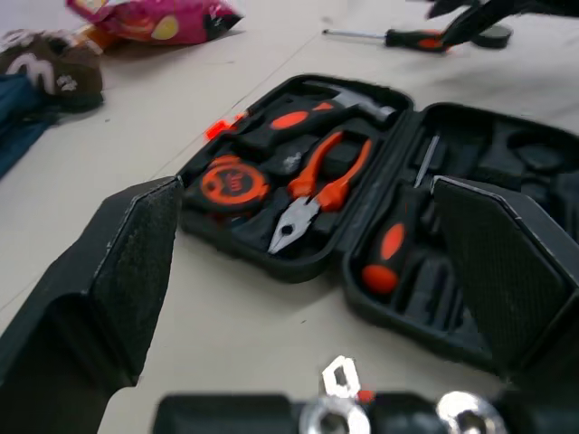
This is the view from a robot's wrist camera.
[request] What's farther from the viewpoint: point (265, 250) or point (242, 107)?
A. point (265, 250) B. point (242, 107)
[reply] B
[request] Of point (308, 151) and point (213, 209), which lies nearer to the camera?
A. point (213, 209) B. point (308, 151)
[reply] A
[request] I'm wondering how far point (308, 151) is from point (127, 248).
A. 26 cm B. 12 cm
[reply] A
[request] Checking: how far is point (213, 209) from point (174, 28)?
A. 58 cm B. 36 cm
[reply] B
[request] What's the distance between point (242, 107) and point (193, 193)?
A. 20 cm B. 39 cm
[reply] A
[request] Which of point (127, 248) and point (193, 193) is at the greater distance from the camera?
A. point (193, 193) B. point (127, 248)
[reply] A
